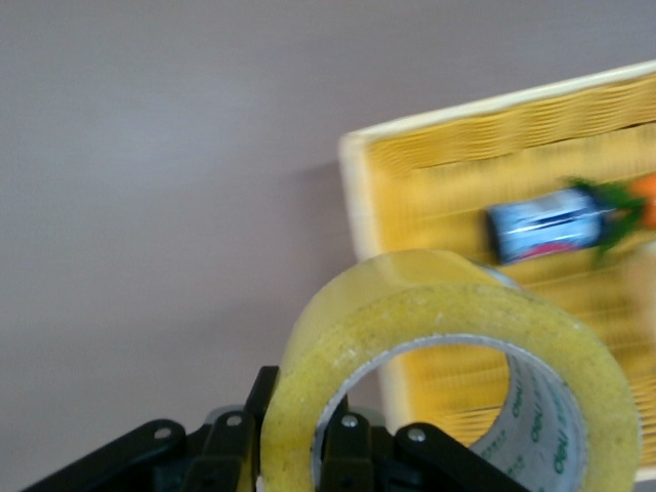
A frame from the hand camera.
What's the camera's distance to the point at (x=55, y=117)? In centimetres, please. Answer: roughly 31.8 centimetres
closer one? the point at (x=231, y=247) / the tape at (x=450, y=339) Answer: the tape at (x=450, y=339)
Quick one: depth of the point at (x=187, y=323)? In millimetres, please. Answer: roughly 338 millimetres
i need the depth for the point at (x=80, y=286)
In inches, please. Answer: roughly 13.2 inches
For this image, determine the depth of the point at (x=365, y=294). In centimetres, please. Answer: roughly 11.7 centimetres
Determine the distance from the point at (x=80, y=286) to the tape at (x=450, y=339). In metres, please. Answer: roughly 0.334 metres
